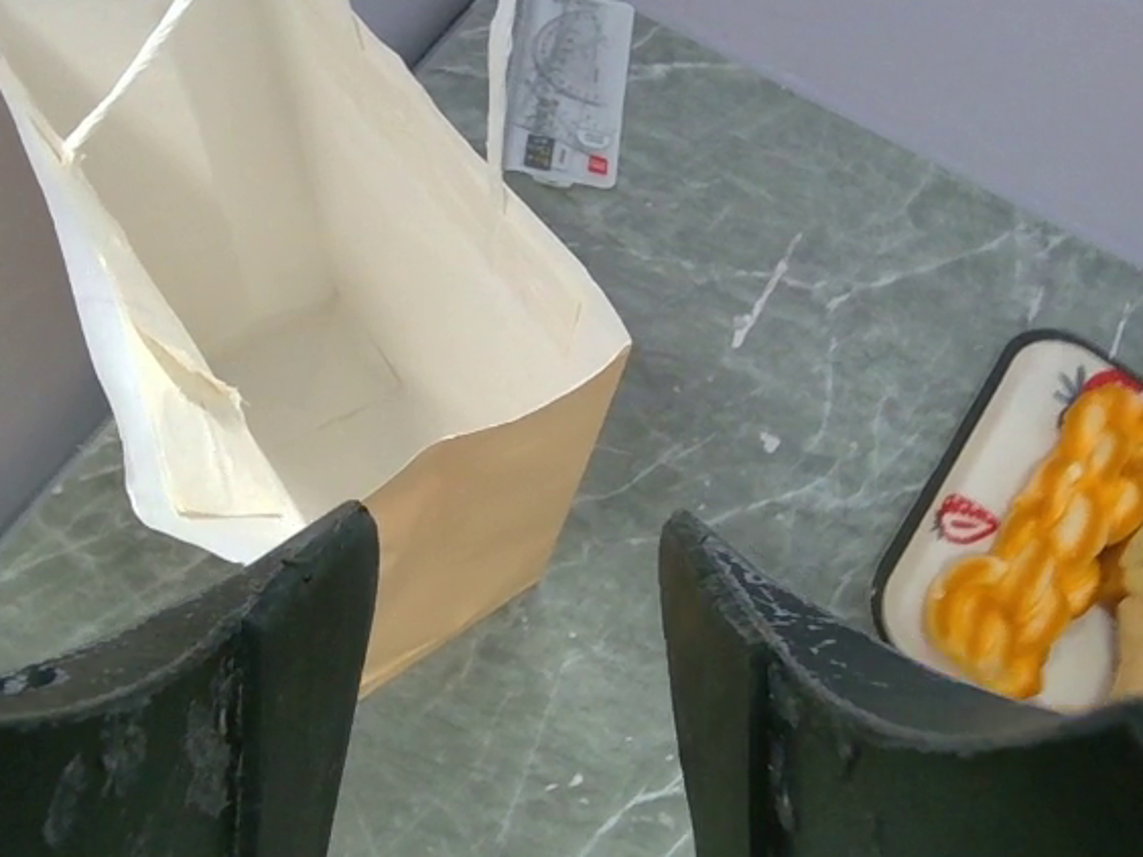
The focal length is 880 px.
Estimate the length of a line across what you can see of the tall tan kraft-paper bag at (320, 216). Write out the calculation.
Actual size ≈ 12.0 cm
Edges: (105, 390), (443, 118)
Apparent size = √((443 − 105)² + (390 − 118)²) = 434 px
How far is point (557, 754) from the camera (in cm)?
43.9
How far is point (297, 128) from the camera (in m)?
0.362
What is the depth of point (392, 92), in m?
0.270
